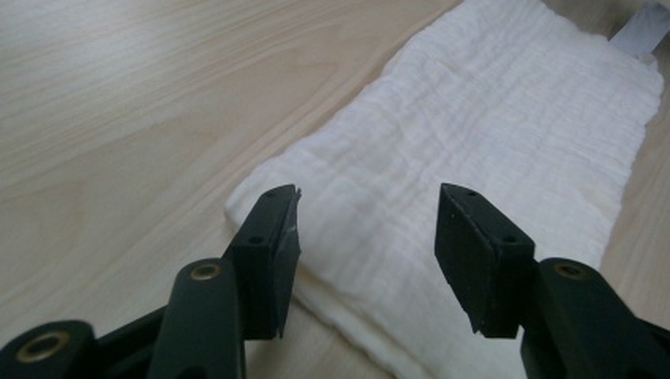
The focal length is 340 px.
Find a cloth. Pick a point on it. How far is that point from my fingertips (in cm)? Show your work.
Where the fingertips would meet: at (364, 212), depth ≈ 11.4 cm
Cloth: at (492, 150), depth ≈ 18.4 cm
Ahead = object depth − fingertip depth = 18.4 − 11.4 = 7.0 cm
Right of the fingertips ≈ 7.5 cm
Down from the fingertips ≈ -2.8 cm
Total distance = √(ahead² + right² + down²) = √(7.0² + 7.5² + (-2.8)²) = 10.6 cm
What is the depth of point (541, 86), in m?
0.222
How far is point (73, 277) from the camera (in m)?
0.114
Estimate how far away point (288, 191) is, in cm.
9.7
